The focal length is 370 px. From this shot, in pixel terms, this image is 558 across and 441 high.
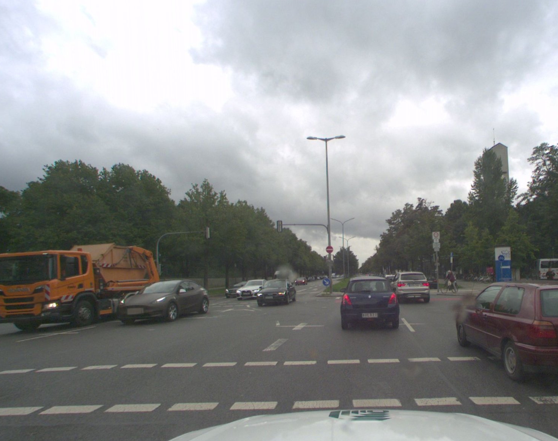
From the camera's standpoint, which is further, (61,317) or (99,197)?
(99,197)

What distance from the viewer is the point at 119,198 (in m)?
43.9

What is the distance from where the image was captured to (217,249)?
45.1 metres

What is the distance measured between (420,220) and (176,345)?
42.7 m

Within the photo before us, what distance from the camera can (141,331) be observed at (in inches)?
479

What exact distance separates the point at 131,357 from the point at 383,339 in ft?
18.2

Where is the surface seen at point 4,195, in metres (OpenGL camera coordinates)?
(-26.22, 1.97, -43.32)

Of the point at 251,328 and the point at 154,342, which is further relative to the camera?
the point at 251,328

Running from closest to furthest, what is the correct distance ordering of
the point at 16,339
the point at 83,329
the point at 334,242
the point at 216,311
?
the point at 16,339, the point at 83,329, the point at 216,311, the point at 334,242

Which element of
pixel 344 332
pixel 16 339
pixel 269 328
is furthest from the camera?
pixel 16 339

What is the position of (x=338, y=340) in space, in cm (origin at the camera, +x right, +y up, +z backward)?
(140, -278, -826)

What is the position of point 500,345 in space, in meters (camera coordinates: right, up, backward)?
(3.24, -1.79, -4.69)

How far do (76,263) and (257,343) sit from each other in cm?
954

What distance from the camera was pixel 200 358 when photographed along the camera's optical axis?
706 cm

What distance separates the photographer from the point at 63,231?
39.8 m

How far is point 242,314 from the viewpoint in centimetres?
1585

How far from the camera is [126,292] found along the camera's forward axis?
18.2 metres

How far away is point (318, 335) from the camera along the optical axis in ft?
30.3

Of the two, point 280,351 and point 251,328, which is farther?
point 251,328

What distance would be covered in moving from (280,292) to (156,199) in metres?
29.7

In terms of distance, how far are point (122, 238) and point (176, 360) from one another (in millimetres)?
38340

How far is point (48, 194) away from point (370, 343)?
42.1 m

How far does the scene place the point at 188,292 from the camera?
53.5 feet
